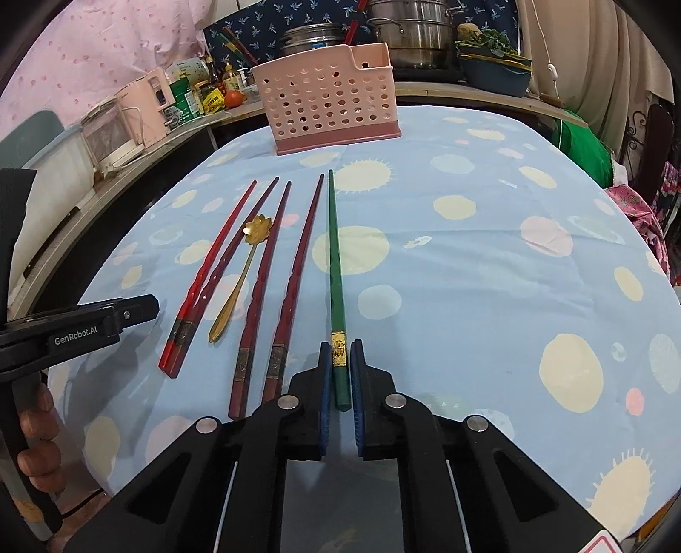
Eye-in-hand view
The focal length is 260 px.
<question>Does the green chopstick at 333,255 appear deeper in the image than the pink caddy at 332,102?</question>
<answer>no</answer>
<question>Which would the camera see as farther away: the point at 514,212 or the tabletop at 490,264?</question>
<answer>point at 514,212</answer>
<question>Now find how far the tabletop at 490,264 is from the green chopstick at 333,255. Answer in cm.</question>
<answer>10.2</answer>
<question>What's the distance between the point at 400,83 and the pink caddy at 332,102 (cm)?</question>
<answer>48.7</answer>
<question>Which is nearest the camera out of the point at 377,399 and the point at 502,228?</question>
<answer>point at 377,399</answer>
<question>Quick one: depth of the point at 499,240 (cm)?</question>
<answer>15.9</answer>
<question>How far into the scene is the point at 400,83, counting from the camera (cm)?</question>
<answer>57.9</answer>
